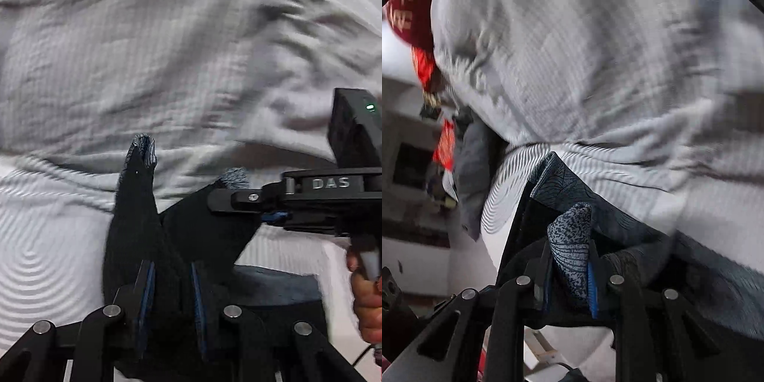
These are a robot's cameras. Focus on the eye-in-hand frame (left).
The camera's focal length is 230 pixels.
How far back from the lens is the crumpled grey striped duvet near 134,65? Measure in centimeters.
The camera is 29.5 cm from the crumpled grey striped duvet near 134,65.

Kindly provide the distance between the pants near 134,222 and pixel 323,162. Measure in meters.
I get 0.361 m.

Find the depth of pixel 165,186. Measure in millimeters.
Depth: 394 mm.

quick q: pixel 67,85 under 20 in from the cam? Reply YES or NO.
YES.

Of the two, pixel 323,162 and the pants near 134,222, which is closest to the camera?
The pants near 134,222, I think.

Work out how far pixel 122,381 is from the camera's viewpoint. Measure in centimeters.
Close to 21.2 cm.

